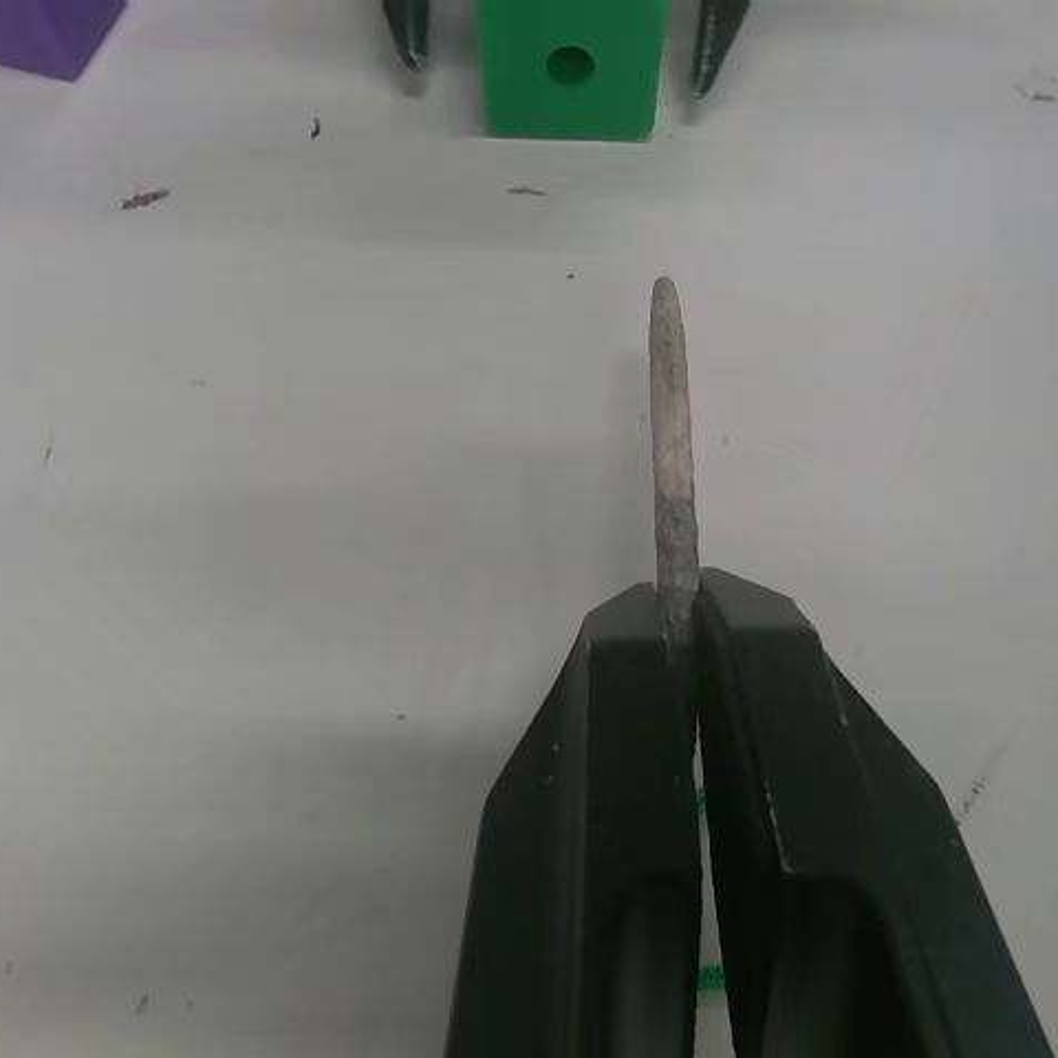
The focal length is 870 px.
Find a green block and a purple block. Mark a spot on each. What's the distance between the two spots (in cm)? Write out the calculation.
Green block: pixel (569, 65), depth ≈ 13.9 cm
Purple block: pixel (51, 38), depth ≈ 14.3 cm
Gap in the image plane ≈ 8.7 cm
Depth gap = 14.3 − 13.9 = 0.4 cm
Distance = √(gap in the image plane² + depth gap²) = √(8.7² + 0.4²) = 8.7 cm
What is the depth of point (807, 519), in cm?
12.1
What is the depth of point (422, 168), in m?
0.144
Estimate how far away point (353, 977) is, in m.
0.095
